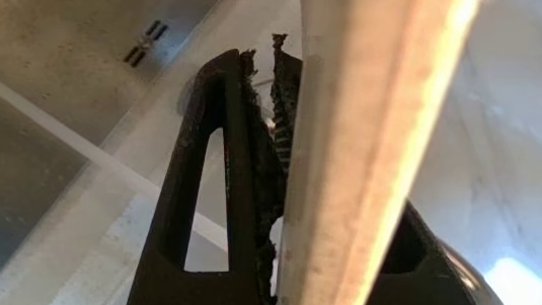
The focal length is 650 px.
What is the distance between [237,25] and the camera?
0.59 meters

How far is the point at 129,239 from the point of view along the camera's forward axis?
1.993 ft

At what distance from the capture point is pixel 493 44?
65.6 centimetres

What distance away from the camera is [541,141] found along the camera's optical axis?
62.6cm

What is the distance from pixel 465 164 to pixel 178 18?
0.30 m

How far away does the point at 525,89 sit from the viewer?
64.1 cm

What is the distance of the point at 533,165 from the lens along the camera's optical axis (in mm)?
620

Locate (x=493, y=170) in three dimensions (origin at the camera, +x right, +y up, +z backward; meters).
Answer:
(0.201, -0.015, -0.621)

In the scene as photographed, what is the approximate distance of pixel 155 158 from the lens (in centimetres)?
56.0

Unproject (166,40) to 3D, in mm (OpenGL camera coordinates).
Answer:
(-95, 102, -581)

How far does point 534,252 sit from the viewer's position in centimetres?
59.7

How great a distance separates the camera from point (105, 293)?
604 mm

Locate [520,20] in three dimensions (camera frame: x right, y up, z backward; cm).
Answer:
(24.5, 13.2, -66.3)

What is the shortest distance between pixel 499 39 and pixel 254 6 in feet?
0.82
